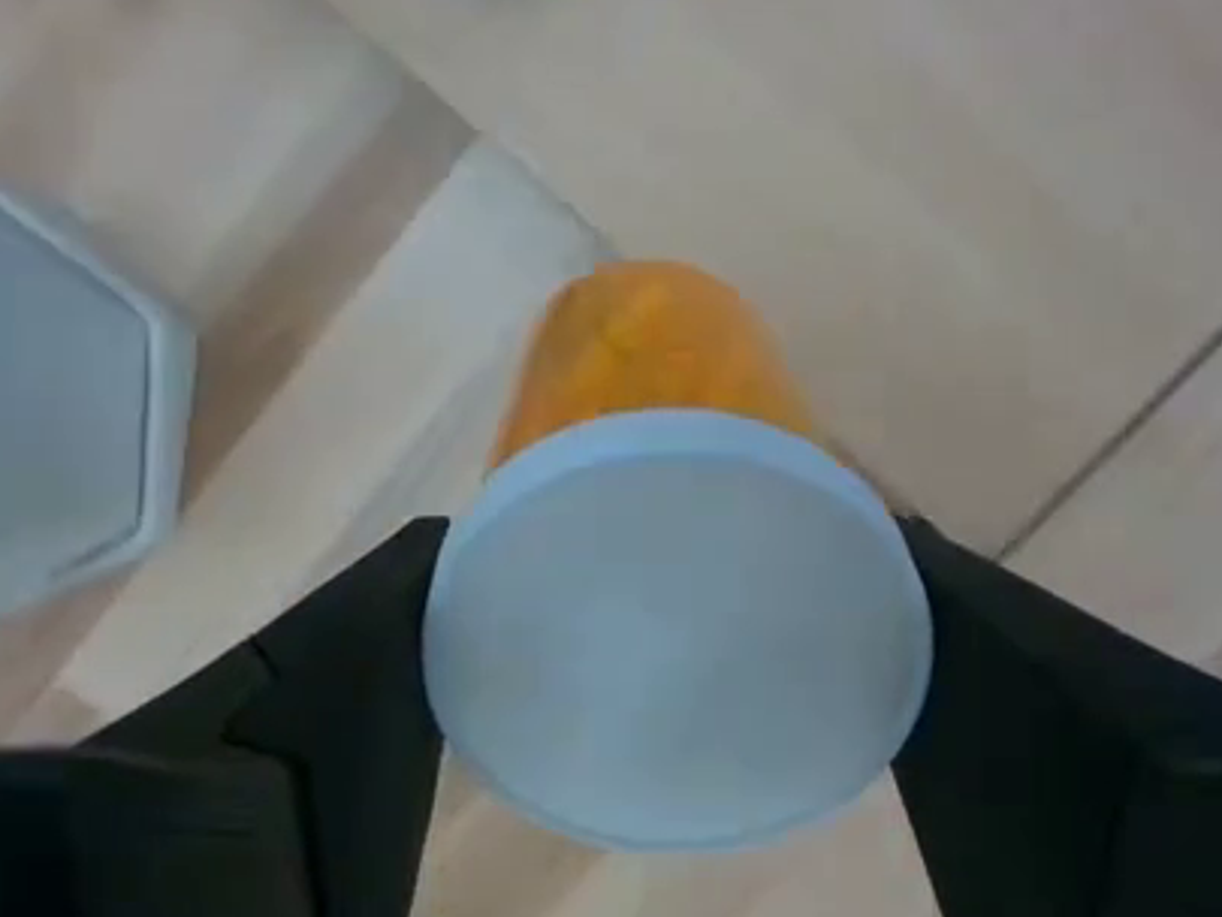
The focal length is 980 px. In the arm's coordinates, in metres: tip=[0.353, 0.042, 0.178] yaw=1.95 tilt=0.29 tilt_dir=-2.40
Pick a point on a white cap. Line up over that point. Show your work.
White cap: at (683, 637)
Going straight down, the gripper lands at: (646, 563)
Gap right in the picture ≈ 0.003 m
Gap up in the picture ≈ 0.000 m
Picture right, in the arm's axes = (cos(yaw), sin(yaw)) = (cos(1.95), sin(1.95)) = (-0.370, 0.929)
Picture up, in the arm's axes = (-sin(yaw), cos(yaw)) = (-0.929, -0.370)
Move = gap right * picture right + gap up * picture up = 0.003 * (-0.370, 0.929) + 0.000 * (-0.929, -0.370) = (-0.001, 0.003) m
Target = tip + move = (0.353, 0.042) + (-0.001, 0.003) = (0.352, 0.045) m
Distance to move = sqrt((-0.001)^2 + 0.003^2) = 0.003 m
Already lined up (within 0.02 m)? 0.003 < 0.02, so yes
